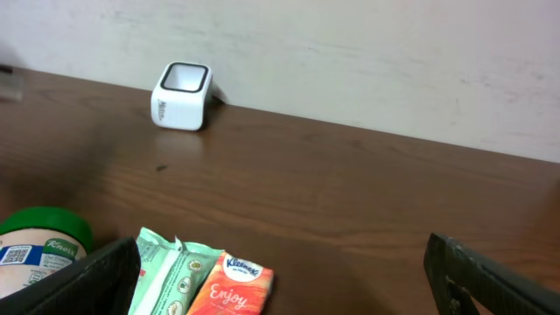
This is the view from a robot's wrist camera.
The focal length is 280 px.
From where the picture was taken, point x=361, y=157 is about 494 millimetres away.
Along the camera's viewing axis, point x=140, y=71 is 606 millimetres out.
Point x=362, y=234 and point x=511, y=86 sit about 433 millimetres from each other.
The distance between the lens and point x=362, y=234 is 337 millimetres.
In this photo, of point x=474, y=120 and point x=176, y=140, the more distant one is point x=474, y=120.
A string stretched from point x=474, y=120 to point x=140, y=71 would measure 692 millimetres.
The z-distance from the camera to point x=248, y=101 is 605 millimetres.
